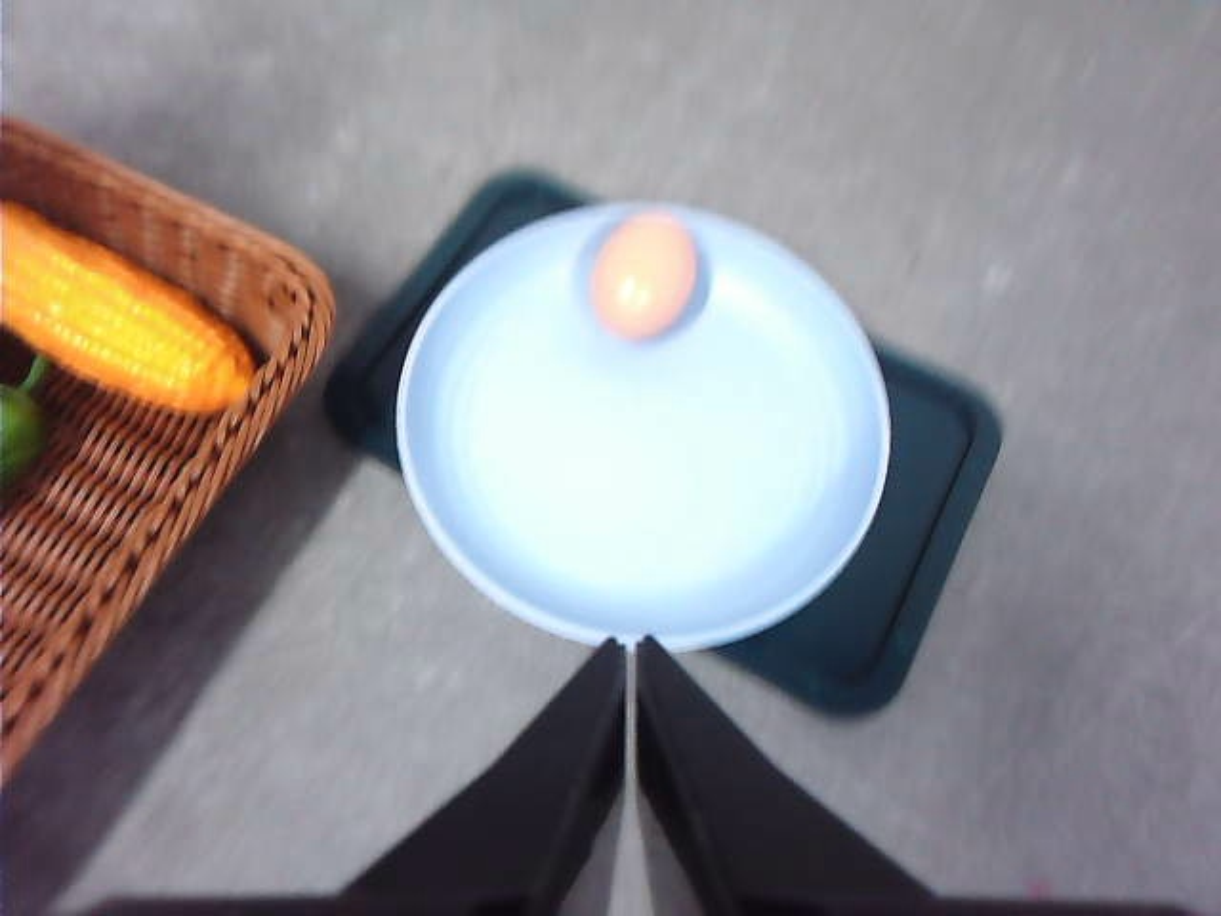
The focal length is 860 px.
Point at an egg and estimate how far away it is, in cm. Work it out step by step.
Location: (641, 281)
Opposite edges: (643, 212), (643, 338)
Apparent span = 338 − 212 = 126 px
Real span ≈ 5.4 cm
Distance from the camera = focal length × real span ÷ apparent span = 860 × 5.4 ÷ 126 = 36.9 cm
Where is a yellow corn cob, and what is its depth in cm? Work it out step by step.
Location: (128, 333)
Opposite edges: (84, 376), (137, 268)
Apparent span = √((137 − 84)² + (376 − 268)²) = 120 px
Real span ≈ 4.6 cm
Distance from the camera = focal length × real span ÷ apparent span = 860 × 4.6 ÷ 120 = 33.0 cm
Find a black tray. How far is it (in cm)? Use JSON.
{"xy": [842, 653], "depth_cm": 34.2}
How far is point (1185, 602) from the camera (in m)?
0.365
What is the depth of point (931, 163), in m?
0.454
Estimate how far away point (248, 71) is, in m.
0.447
